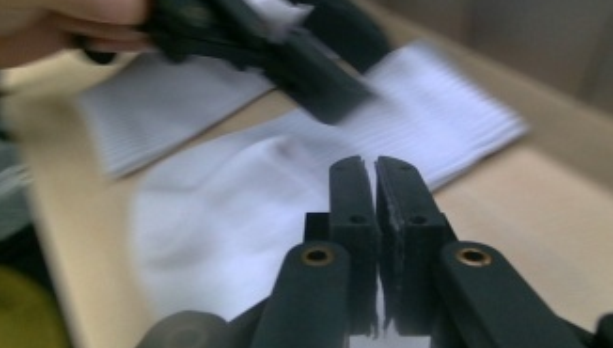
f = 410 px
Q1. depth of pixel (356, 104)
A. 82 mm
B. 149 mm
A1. B

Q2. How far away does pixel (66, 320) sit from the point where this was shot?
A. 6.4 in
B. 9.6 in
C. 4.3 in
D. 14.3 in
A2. B

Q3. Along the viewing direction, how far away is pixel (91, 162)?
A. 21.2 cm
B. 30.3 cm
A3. A

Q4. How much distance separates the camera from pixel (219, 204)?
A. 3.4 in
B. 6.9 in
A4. B

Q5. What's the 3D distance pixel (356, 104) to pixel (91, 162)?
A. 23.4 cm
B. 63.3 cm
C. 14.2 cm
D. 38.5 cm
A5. C

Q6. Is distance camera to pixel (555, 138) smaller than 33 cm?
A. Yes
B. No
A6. A

